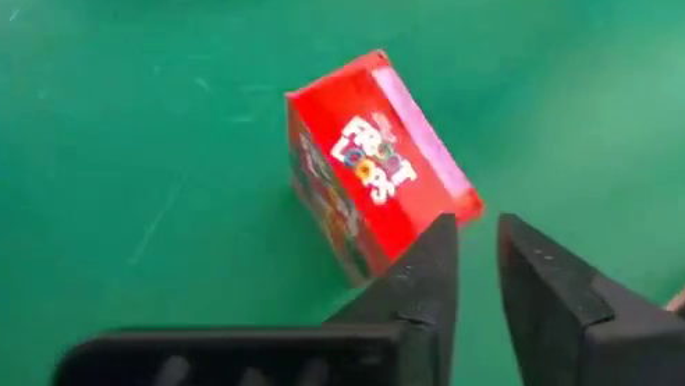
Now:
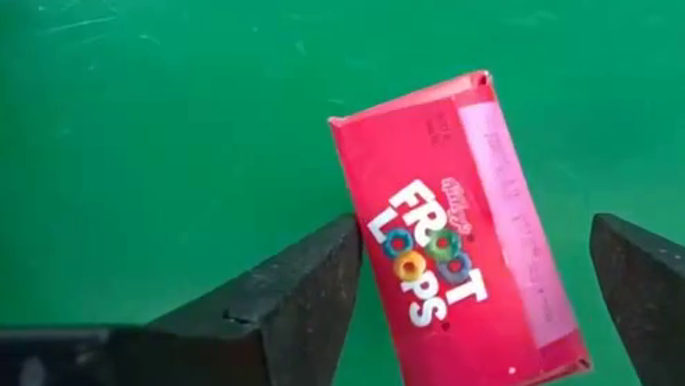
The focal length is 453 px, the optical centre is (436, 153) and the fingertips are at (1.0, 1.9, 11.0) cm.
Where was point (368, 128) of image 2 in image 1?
[314, 94]
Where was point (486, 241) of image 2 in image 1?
[408, 145]
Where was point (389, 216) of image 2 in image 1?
[344, 143]
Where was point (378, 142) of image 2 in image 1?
[323, 101]
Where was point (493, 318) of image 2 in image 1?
[424, 189]
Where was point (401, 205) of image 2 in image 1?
[350, 134]
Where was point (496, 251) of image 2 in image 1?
[416, 150]
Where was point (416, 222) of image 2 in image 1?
[363, 142]
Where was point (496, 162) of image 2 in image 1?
[403, 101]
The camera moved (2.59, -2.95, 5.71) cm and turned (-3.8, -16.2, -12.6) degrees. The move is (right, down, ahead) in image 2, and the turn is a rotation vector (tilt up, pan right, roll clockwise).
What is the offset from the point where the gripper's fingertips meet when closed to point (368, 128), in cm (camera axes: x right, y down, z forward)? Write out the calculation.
Match in image 1: (314, 94)
Lens distortion: small
With the camera's turn undone = (314, 94) rotated by (3.8, 16.2, 12.6) degrees = (462, 55)
Disparity in x = 462 − 368 = 94 px
Pixels from centre = 462 − 436 = 26 px
Depth = (focal length × move right − pixels from centre × move ahead) ÷ disparity = (453 × 2.59 − 26 × 5.71) ÷ 94 = (1173.27 − 148.46) ÷ 94 = 1024.81 ÷ 94 = 10.9 cm
Right of the camera = (x − centre x) × depth ÷ focal length = (368 − 436) × 10.9 ÷ 453 = -1.6 cm
Down from the camera = (y − centre y) × depth ÷ focal length = (128 − 153) × 10.9 ÷ 453 = -0.6 cm
From the fingertips = (right, down, depth) − fingertips = (-1.6, -0.6, 10.9) − (1.0, 1.9, 11.0) = (-2.6, -2.5, -0.1) cm
Between the fingers? no
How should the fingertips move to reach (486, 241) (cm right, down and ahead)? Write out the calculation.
Match in image 1: (408, 145)
Lens distortion: small
With the camera's turn undone = (408, 145) rotated by (3.8, 16.2, 12.6) degrees = (543, 123)
Disparity in y = 123 − 241 = -118 px
Pixels from centre = 123 − 153 = -30 px
Depth = (focal length × move down − pixels from centre × move ahead) ÷ disparity = (453 × (-2.95) − (-30) × 5.71) ÷ (-118) = (-1336.35 − (-171.3)) ÷ (-118) = -1165.05 ÷ (-118) = 9.9 cm
Right of the camera = (x − centre x) × depth ÷ focal length = (486 − 436) × 9.9 ÷ 453 = 1.1 cm
Down from the camera = (y − centre y) × depth ÷ focal length = (241 − 153) × 9.9 ÷ 453 = 1.9 cm
From the fingertips = (right, down, depth) − fingertips = (1.1, 1.9, 9.9) − (1.0, 1.9, 11.0) = (0.1, 0.0, -1.1) cm
Between the fingers? yes
